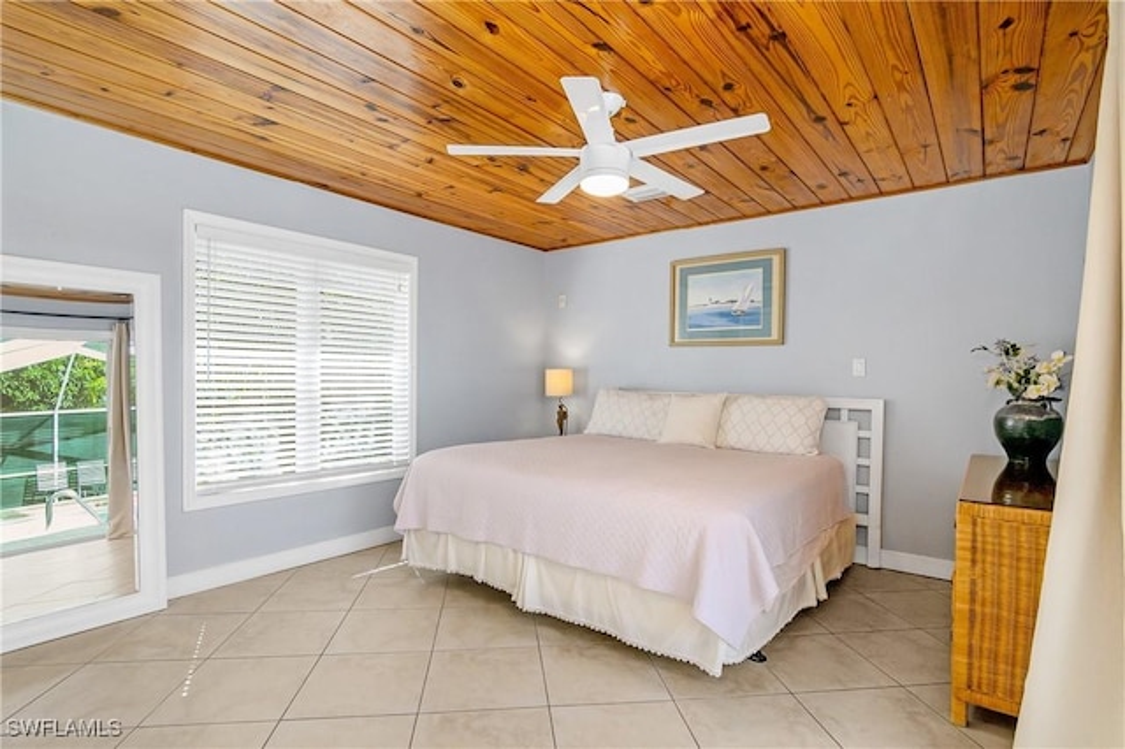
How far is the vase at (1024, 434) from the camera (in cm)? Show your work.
Endpoints: (1026, 398), (1026, 469)
True size ≈ 29.2 cm
Size in the image = 469 - 398 = 71 px
Focal length ≈ 560 px
Distance = focal length × true size / size in the image = 560 × 29.2 / 71 = 230.3 cm
